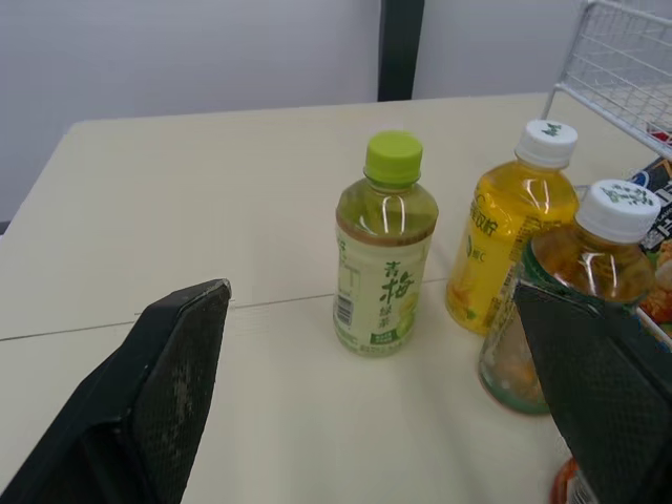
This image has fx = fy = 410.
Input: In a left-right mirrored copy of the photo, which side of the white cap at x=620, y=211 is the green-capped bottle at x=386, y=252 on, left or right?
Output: right
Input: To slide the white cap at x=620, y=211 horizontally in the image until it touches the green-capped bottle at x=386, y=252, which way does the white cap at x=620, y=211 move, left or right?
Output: left
